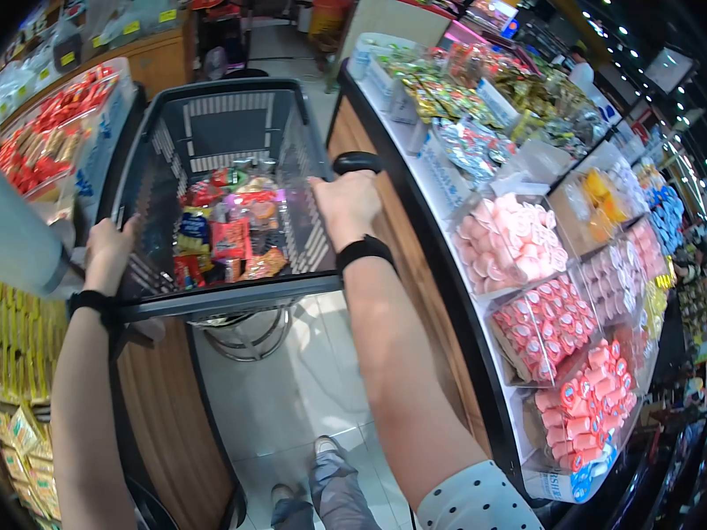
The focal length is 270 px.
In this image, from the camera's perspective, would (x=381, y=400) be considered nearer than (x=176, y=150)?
Yes

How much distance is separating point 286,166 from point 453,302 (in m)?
0.486

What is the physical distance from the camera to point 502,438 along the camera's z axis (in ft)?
1.390

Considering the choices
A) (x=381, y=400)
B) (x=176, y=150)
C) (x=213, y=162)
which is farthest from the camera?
(x=213, y=162)

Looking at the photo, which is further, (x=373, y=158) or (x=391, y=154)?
(x=391, y=154)

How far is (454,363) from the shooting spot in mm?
577

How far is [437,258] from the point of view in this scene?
22.02 inches

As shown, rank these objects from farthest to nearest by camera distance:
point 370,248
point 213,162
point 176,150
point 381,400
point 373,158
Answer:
point 213,162 > point 176,150 > point 373,158 > point 370,248 > point 381,400

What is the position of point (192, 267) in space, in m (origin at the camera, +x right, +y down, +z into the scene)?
(-0.311, 0.002, 0.460)

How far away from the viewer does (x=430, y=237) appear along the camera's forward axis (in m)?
0.567

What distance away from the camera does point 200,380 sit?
35.08 inches

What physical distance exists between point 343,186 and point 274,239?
0.979 feet

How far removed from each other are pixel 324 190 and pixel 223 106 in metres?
0.367

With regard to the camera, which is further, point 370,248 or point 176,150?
point 176,150

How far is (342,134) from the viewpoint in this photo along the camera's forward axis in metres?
0.920

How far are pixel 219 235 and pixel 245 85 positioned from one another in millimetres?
340

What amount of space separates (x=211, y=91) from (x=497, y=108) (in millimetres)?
790

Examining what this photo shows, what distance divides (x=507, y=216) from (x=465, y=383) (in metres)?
0.377

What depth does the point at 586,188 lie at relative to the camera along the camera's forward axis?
53.6cm

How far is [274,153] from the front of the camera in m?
0.606

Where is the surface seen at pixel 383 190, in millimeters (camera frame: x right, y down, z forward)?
(84, -211, 741)

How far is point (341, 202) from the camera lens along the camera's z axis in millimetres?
316

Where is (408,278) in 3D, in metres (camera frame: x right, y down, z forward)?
(0.146, 0.036, 0.715)
